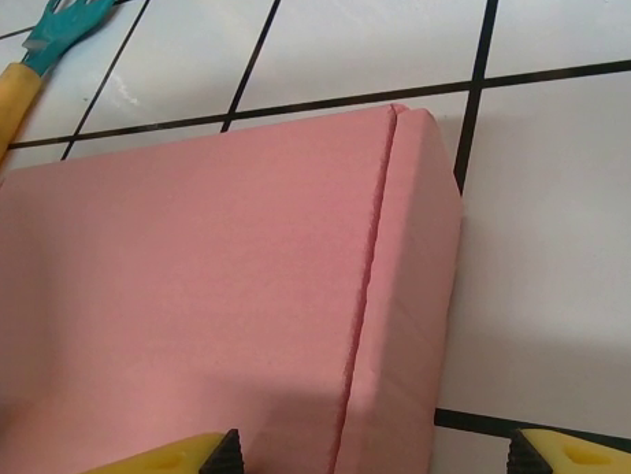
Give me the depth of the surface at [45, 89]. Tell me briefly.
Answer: 31.8 centimetres from the camera.
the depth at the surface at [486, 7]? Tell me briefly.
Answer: Depth: 17.8 centimetres.
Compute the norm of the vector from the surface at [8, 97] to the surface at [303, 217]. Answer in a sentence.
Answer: It's about 25.4 centimetres.
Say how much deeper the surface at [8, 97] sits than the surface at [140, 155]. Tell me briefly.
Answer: Something like 14.7 centimetres.
